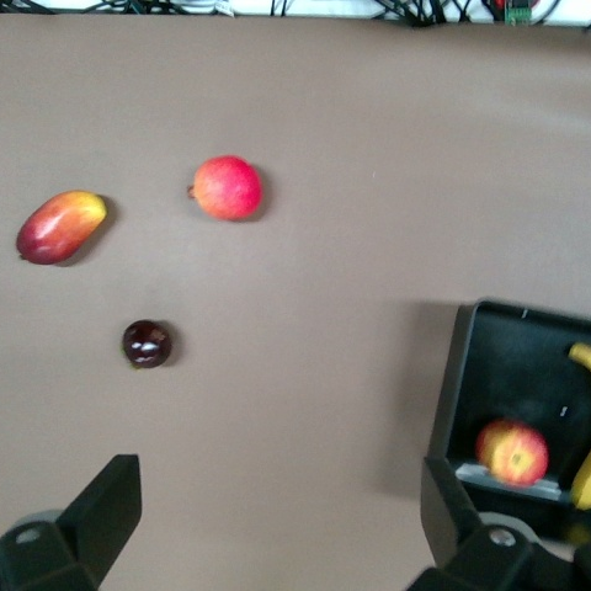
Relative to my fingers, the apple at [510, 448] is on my right.
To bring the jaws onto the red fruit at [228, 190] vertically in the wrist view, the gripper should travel 0.15 m up.
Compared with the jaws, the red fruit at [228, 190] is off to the left.
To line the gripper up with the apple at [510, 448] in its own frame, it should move 0.23 m right and 0.13 m down.
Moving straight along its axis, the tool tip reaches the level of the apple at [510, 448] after 0.35 m.
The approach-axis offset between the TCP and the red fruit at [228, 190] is 0.39 m.
